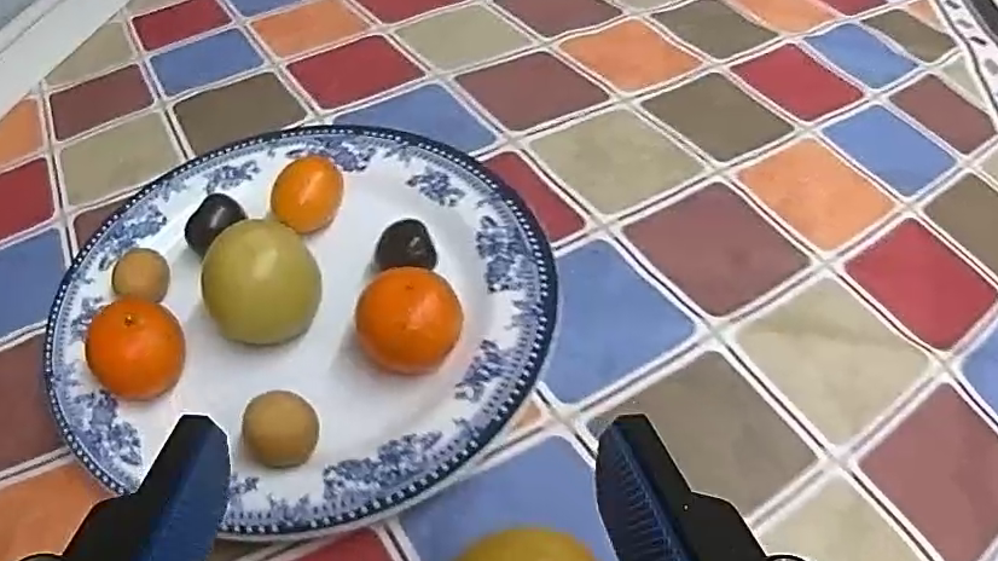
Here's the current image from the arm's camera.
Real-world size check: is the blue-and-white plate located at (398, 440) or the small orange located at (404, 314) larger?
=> the blue-and-white plate
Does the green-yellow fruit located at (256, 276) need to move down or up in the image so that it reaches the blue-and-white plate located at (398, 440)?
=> down
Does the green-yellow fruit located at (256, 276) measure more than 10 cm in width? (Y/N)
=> N
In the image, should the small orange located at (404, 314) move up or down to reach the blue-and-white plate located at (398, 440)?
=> down
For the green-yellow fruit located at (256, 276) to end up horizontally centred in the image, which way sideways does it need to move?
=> right
